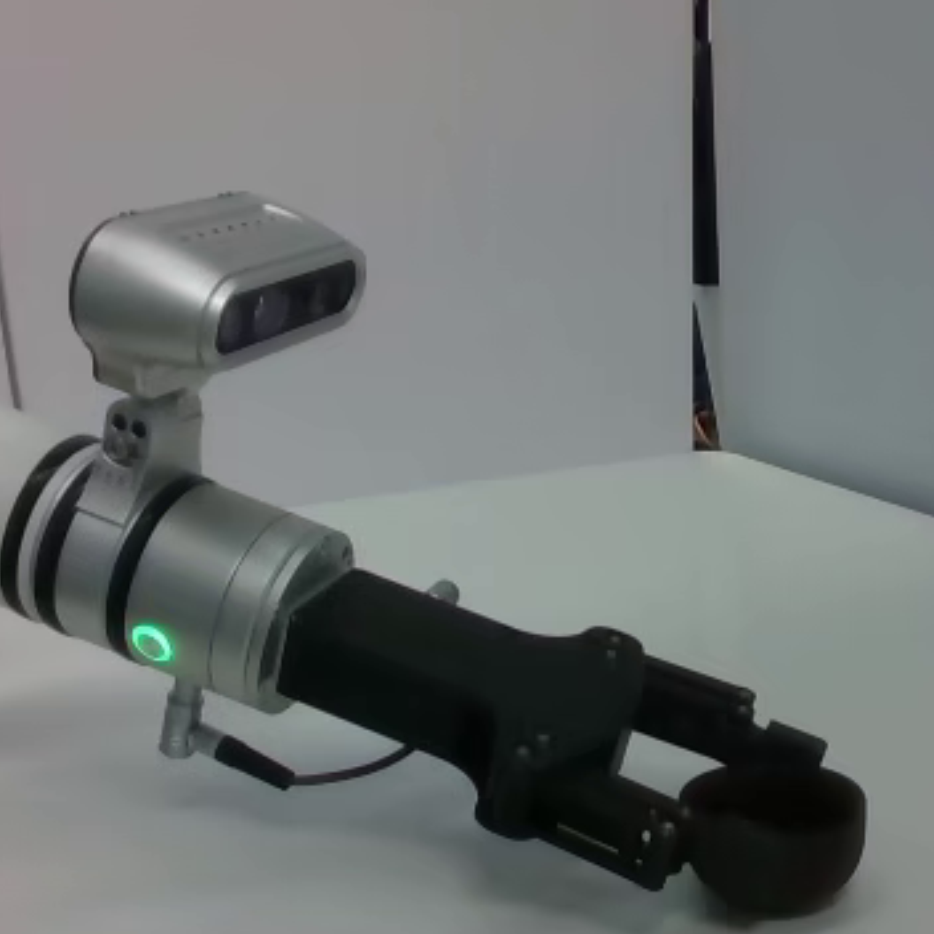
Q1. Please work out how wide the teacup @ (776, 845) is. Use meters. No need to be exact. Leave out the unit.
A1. 0.05

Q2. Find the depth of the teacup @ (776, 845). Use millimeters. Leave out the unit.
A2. 434

